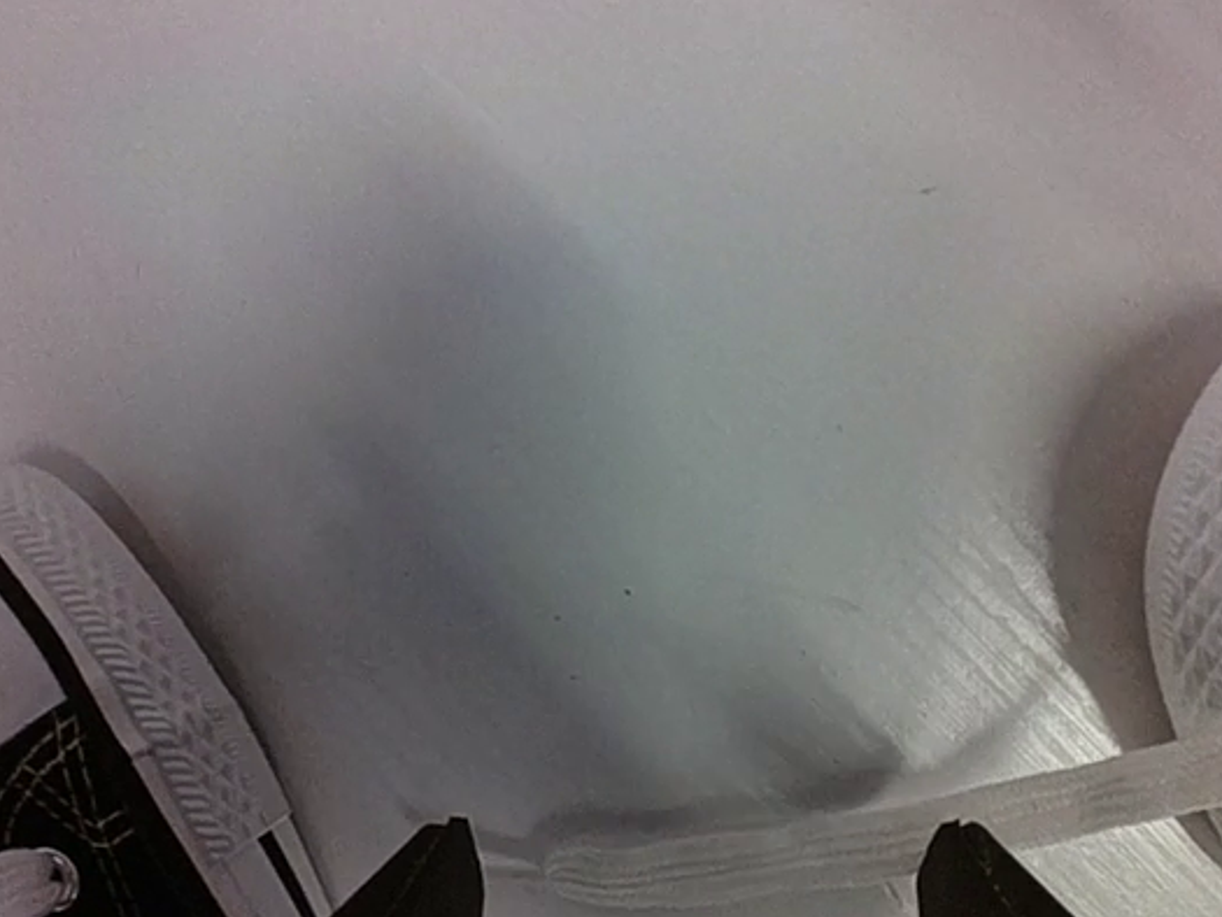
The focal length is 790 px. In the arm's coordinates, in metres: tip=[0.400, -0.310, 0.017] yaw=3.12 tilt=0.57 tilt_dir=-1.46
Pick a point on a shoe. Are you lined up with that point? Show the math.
Shoe: at (154, 883)
Spot straight below the gripper: (722, 825)
Gap right in the picture ≈ -0.080 m
Gap up in the picture ≈ -0.010 m
Picture right, in the arm's axes = (cos(yaw), sin(yaw)) = (cos(3.12), sin(3.12)) = (-1.000, 0.022)
Picture up, in the arm's axes = (-sin(yaw), cos(yaw)) = (-0.022, -1.000)
Move = gap right · picture right + gap up · picture up = -0.080 · (-1.000, 0.022) + (-0.010) · (-0.022, -1.000) = (0.080, 0.008) m
Goal = tip + move = (0.400, -0.310) + (0.080, 0.008) = (0.480, -0.302) m
Length of the move = √(0.080² + 0.008²) = 0.080 m
Lined up (within 0.02 m)? 0.080 ≥ 0.02, so no
